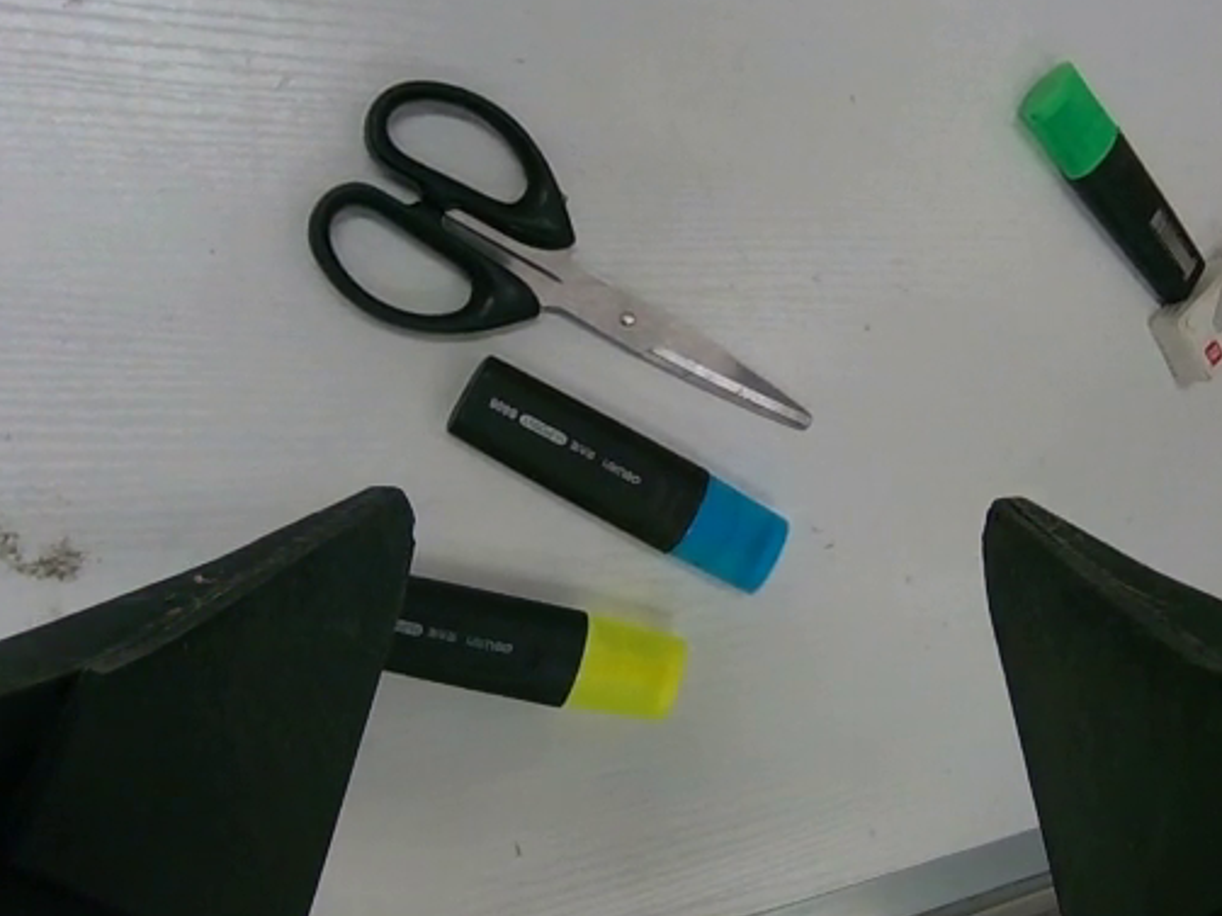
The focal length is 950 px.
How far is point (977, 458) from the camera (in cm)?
34.1
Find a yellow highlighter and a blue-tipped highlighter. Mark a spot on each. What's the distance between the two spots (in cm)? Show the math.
Yellow highlighter: at (484, 642), depth ≈ 25.2 cm
Blue-tipped highlighter: at (657, 496), depth ≈ 27.0 cm
Offset in the image plane ≈ 5.8 cm
Depth offset = 27.0 - 25.2 = 1.8 cm
Straight-line distance = √(offset in the image plane² + depth offset²) = √(5.8² + 1.8²) = 6.1 cm
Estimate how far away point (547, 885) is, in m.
0.279
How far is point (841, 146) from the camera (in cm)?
30.8
